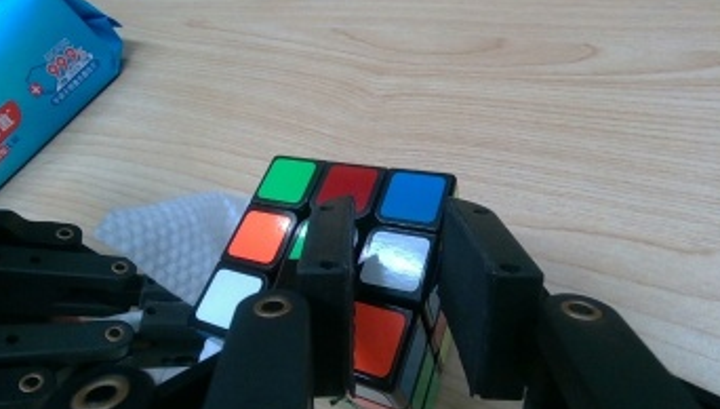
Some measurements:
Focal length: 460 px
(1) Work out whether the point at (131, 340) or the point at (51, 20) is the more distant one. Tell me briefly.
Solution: Farther: the point at (51, 20)
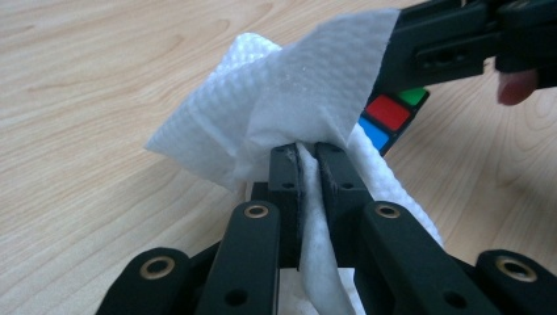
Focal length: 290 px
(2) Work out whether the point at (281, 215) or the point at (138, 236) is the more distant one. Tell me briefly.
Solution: Farther: the point at (138, 236)
